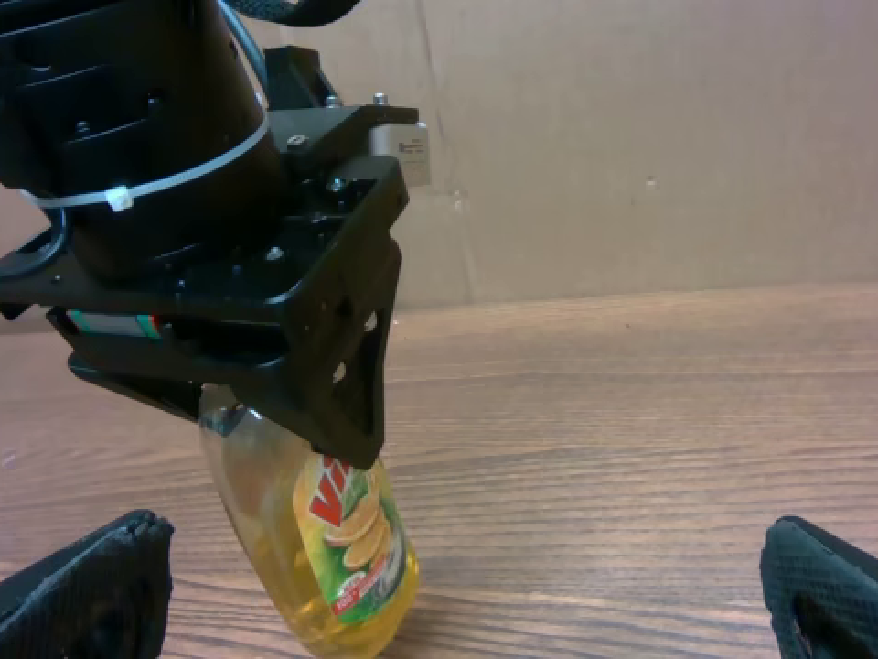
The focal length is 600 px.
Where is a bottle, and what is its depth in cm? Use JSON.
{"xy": [308, 504], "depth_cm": 19.9}
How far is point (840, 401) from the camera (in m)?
0.408
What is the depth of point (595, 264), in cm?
61.6
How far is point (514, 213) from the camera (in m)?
0.608
